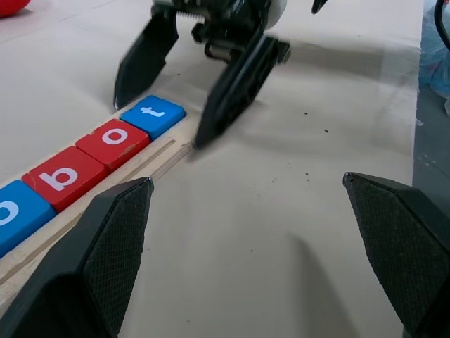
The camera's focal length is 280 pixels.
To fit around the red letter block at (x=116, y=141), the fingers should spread 3.0 centimetres.
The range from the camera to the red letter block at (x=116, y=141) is 16.1 centimetres.
